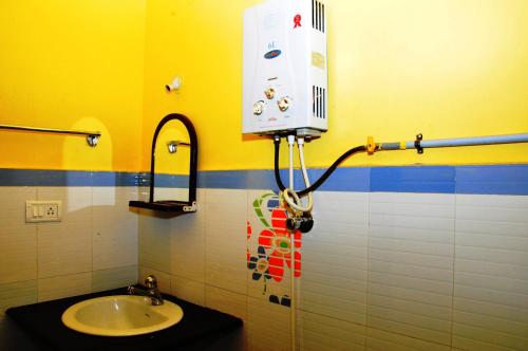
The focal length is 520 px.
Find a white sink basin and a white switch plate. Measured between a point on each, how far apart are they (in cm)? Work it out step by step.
White sink basin: at (120, 315), depth: about 205.0 cm
White switch plate: at (43, 210), depth: about 200.5 cm
Offset in the image plane: about 50.1 cm
Depth offset = 205.0 - 200.5 = 4.5 cm
Straight-line distance = sqrt(offset in the image plane^2 + depth offset^2) = sqrt(50.1^2 + 4.5^2) = 50.3 cm
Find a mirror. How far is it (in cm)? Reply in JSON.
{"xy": [172, 167], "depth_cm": 210.3}
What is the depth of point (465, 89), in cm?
140.1
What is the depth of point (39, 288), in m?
1.999
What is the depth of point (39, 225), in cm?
200.2
